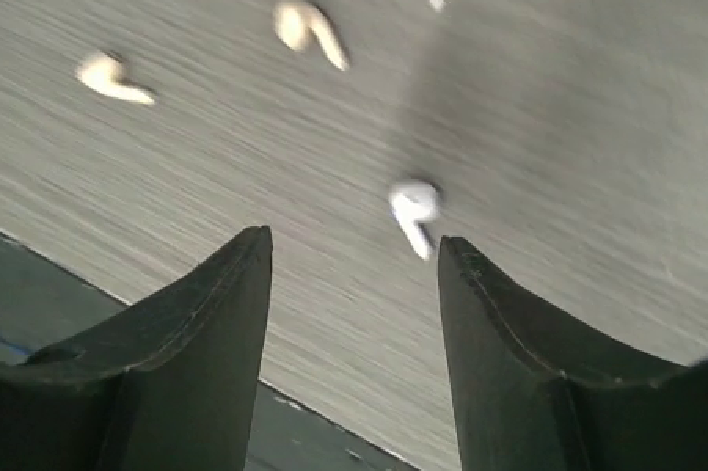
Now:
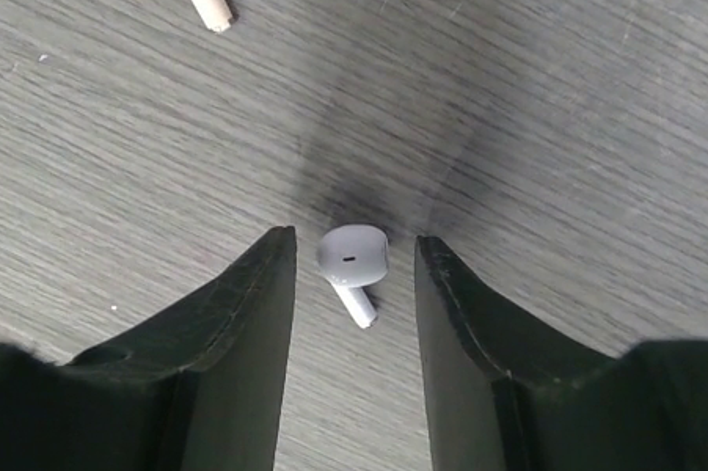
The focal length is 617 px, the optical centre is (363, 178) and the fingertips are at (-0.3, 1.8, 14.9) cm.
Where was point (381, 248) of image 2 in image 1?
[433, 198]
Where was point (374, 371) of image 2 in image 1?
[430, 297]
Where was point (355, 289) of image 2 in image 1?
[416, 226]
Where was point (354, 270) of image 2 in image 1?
[415, 208]
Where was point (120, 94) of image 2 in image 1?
[280, 111]
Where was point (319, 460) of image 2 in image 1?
[393, 381]
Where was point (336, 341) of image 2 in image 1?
[403, 273]
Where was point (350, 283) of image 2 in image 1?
[412, 222]
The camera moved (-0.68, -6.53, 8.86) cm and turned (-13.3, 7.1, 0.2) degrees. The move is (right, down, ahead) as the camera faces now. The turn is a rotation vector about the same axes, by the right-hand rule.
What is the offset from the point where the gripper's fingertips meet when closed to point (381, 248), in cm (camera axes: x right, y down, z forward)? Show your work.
Match in image 1: (433, 198)
Lens distortion: small
With the camera's turn undone = (433, 198) rotated by (13.3, -7.1, -0.2) degrees = (356, 53)
Shift in y = 53 - 248 = -195 px
Pixels from centre = 53 - 178 = -125 px
Depth = (focal length × move down - pixels from centre × move ahead) / shift = (617 × (-6.53) - (-125) × 8.86) / (-195) = (-4029.01 - (-1107.5)) / (-195) = -2921.51 / (-195) = 15.0 cm
Right of the camera = (x - centre x) × depth / focal length = (381 - 363) × 15.0 / 617 = 0.4 cm
Down from the camera = (y - centre y) × depth / focal length = (248 - 178) × 15.0 / 617 = 1.7 cm
From the fingertips = (right, down, depth) - fingertips = (0.4, 1.7, 15.0) - (-0.3, 1.8, 14.9) = (0.7, -0.1, 0.1) cm
Between the fingers? yes
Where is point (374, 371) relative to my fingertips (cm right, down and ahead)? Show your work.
Match in image 1: (430, 297)
Lens distortion: small
With the camera's turn undone = (430, 297) rotated by (13.3, -7.1, -0.2) degrees = (353, 152)
Shift in y = 152 - 371 = -219 px
Pixels from centre = 152 - 178 = -26 px
Depth = (focal length × move down - pixels from centre × move ahead) / shift = (617 × (-6.53) - (-26) × 8.86) / (-219) = (-4029.01 - (-230.36)) / (-219) = -3798.65 / (-219) = 17.3 cm
Right of the camera = (x - centre x) × depth / focal length = (374 - 363) × 17.3 / 617 = 0.3 cm
Down from the camera = (y - centre y) × depth / focal length = (371 - 178) × 17.3 / 617 = 5.4 cm
From the fingertips = (right, down, depth) - fingertips = (0.3, 5.4, 17.3) - (-0.3, 1.8, 14.9) = (0.6, 3.6, 2.4) cm
Between the fingers? no
